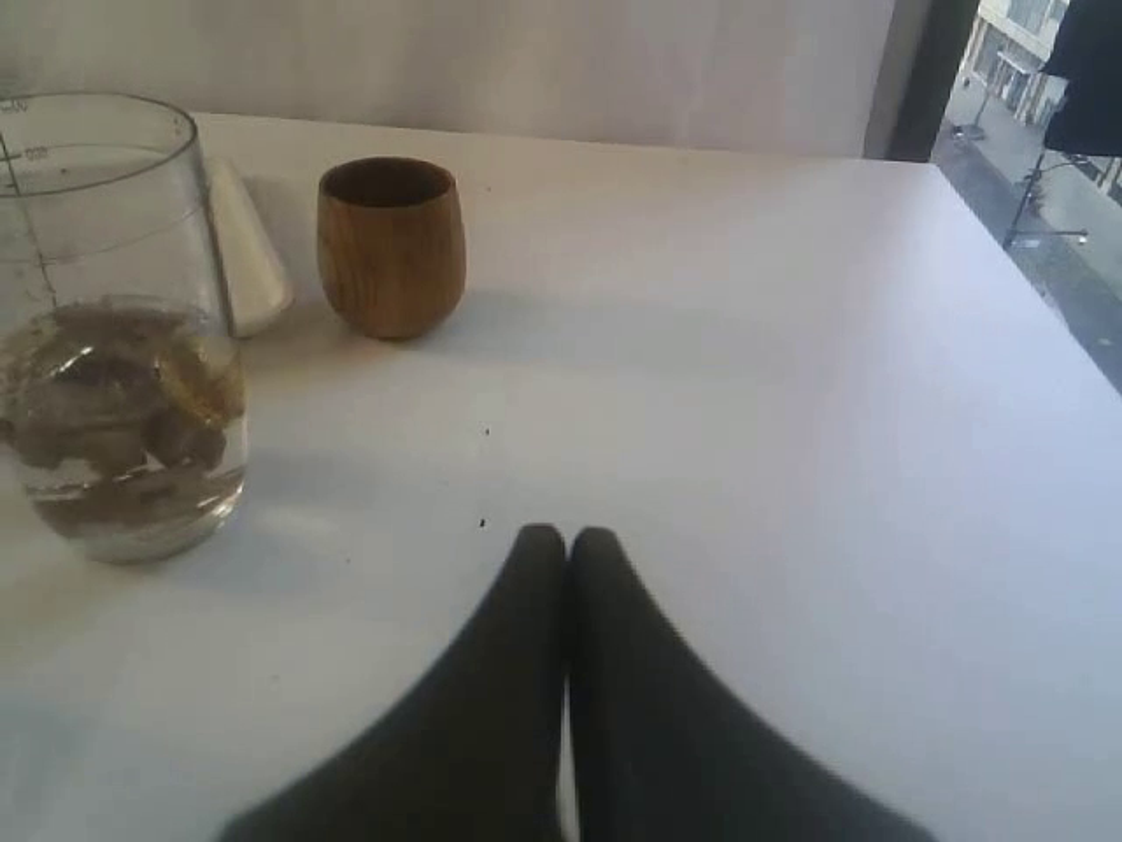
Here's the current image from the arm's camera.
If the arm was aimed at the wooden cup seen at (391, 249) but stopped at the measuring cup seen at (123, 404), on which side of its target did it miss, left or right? left
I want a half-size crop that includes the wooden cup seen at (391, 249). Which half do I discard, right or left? right
